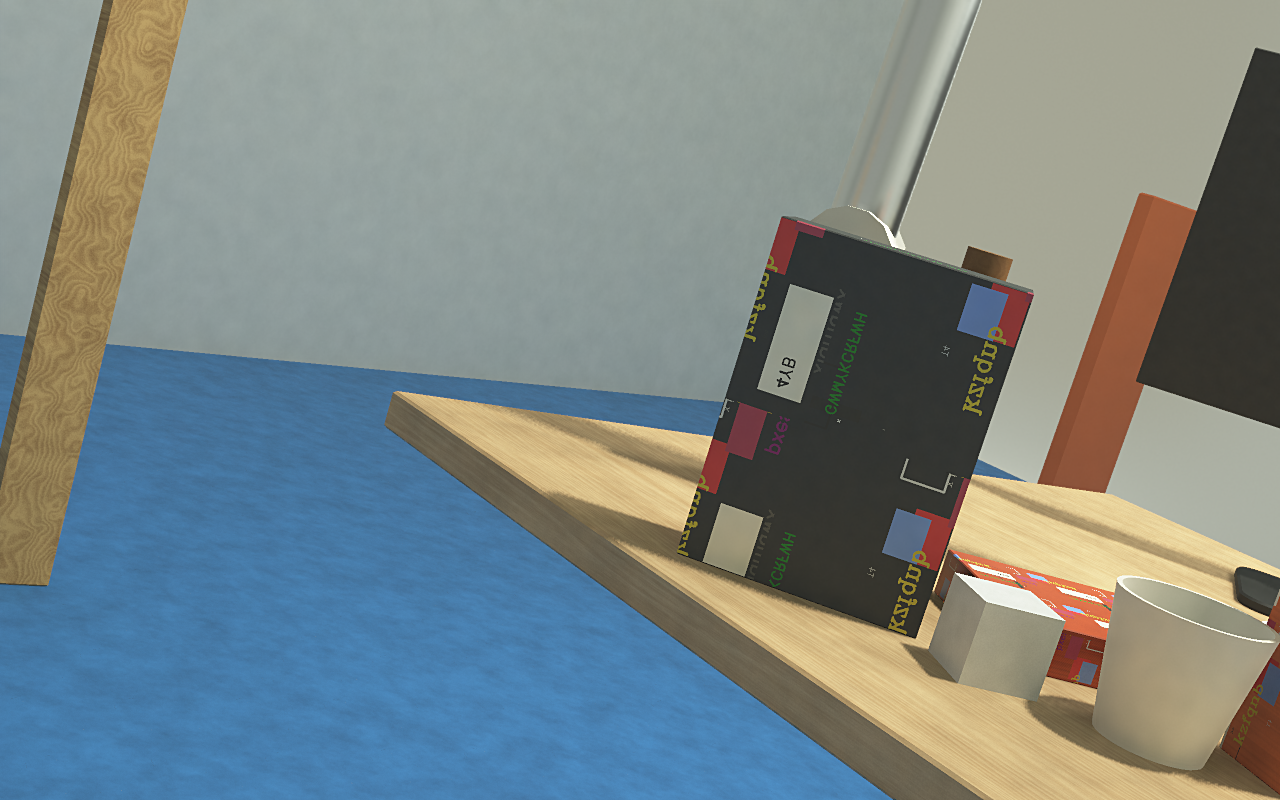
100 mm: is the block located at (996, 637) wider than that?
=> no
I'm about to grab the box located at (853, 423). How wide is it? Roughly is fine.
=> Close to 153 mm.
What's the distance between the block located at (996, 637) and the cup located at (1175, 671)? Roughly is fine.
=> Just about 97 mm.
Report the longest visible dimension of the box located at (853, 423). Roughly is fine.
=> It measures roughly 218 mm.
